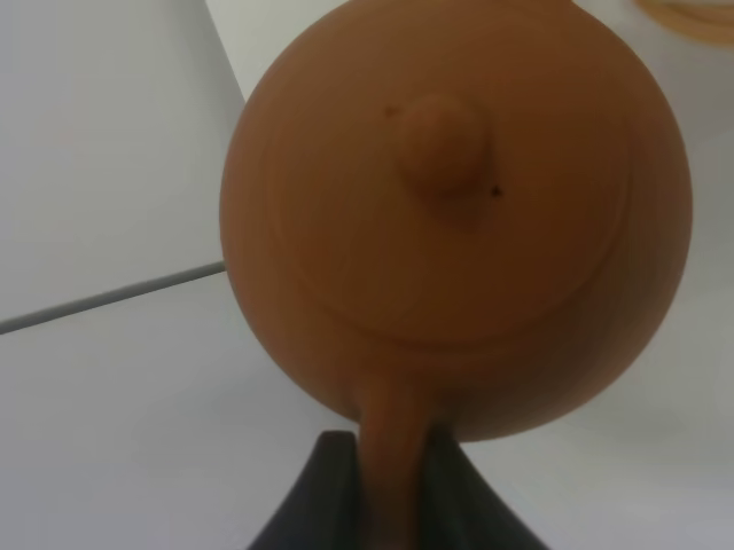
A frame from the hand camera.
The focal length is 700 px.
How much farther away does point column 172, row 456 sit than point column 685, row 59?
5.3 inches

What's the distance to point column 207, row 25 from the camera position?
11.1 inches

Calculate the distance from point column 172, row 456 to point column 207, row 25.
7.0 inches

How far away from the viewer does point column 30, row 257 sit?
12.0 inches

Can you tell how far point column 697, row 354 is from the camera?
7.1 inches

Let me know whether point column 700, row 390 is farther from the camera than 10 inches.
No

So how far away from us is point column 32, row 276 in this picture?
12.0 inches

